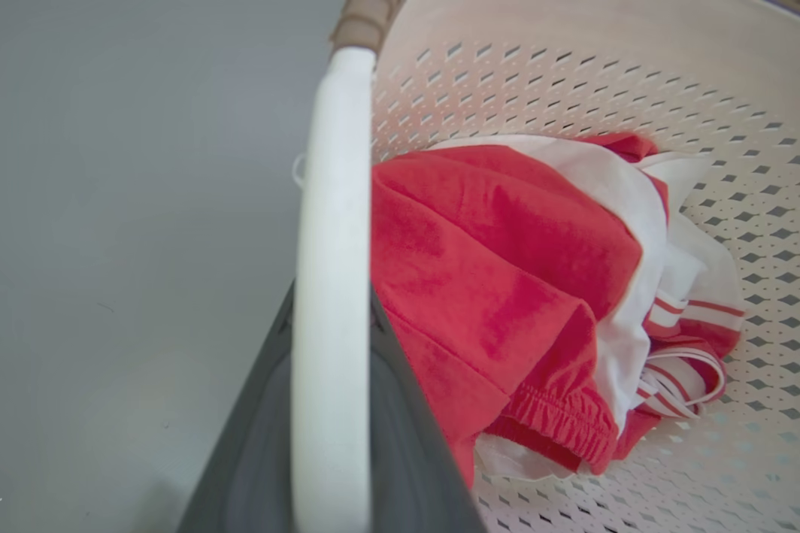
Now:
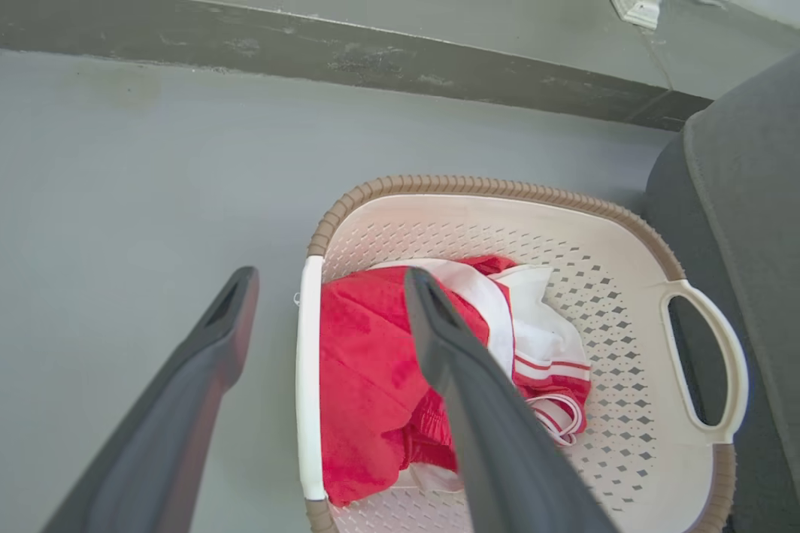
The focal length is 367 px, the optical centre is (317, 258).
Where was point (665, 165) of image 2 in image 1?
out of view
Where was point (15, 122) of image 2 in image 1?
out of view
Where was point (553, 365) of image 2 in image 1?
[689, 306]
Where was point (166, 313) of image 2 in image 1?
[103, 219]
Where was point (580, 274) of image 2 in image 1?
[761, 169]
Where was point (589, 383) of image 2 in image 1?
[737, 333]
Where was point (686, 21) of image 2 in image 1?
out of view
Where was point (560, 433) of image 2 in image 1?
[687, 403]
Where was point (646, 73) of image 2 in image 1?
out of view
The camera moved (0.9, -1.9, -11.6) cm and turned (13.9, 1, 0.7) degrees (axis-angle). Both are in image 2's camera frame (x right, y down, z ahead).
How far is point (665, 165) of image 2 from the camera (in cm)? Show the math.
Match in image 1: out of view, so can't triangulate
Depth ≈ 36.7 cm
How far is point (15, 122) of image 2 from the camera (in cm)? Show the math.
Match in image 1: out of view, so can't triangulate
Depth ≈ 32.0 cm
